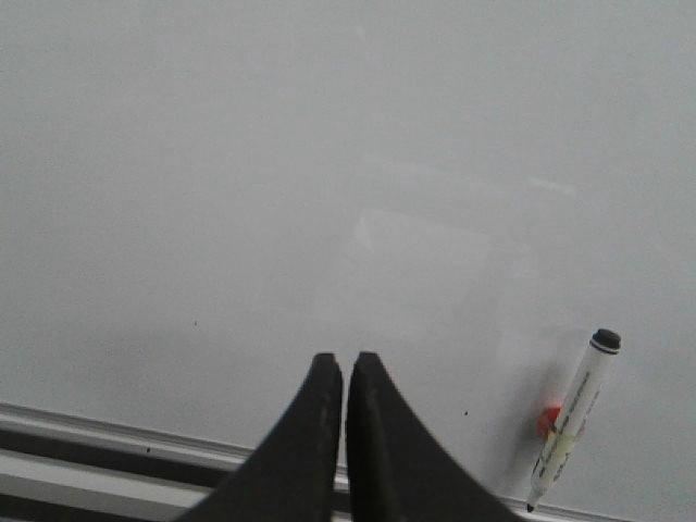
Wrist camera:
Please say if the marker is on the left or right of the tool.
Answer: Right
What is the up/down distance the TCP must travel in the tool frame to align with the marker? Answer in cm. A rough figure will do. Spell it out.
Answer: Down: fourteen centimetres
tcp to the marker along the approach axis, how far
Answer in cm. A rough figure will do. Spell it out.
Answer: Sixteen centimetres
